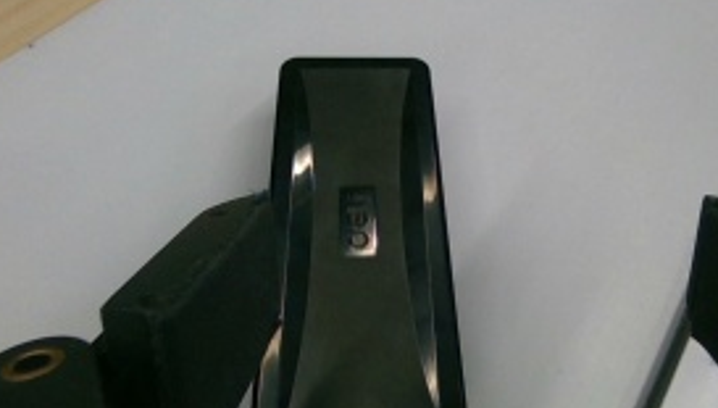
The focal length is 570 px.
Could you estimate how much farther point [90, 240] is from the camera than point [579, 382]? No need to be exact. Write numbers in words.
Three centimetres.
Could you estimate how much farther point [243, 40] is from the camera than point [111, 267]? No need to be exact. Write numbers in words.
Five centimetres.
what is distance between point [550, 85] and point [243, 25]
No need to be exact. Write numbers in words.
Thirteen centimetres.
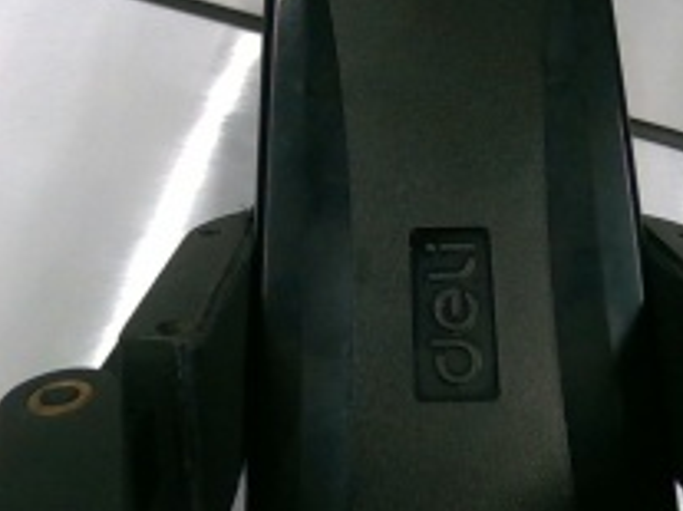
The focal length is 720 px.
Could you estimate how much farther point [41, 245] is from the camera than point [628, 393]? No need to be exact. Write numbers in words.
Five centimetres.
Could you estimate how much farther point [318, 70] is from the camera than point [160, 413]? No need to be exact. Write numbers in words.
Two centimetres.
what is distance between point [110, 215] and point [628, 393]
No need to be exact. Write numbers in words.
Nine centimetres.
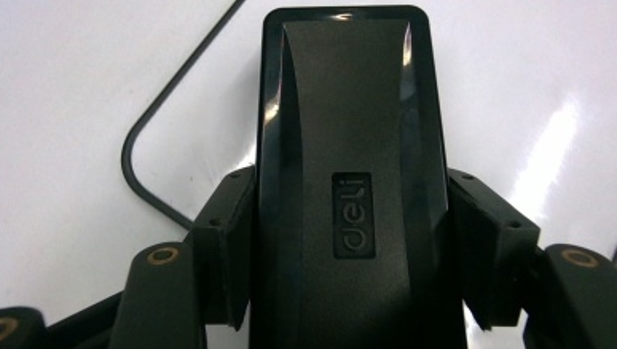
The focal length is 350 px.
what is distance between point [104, 230] and point [437, 123]
No need to be exact. Write numbers in words.
Twelve centimetres.
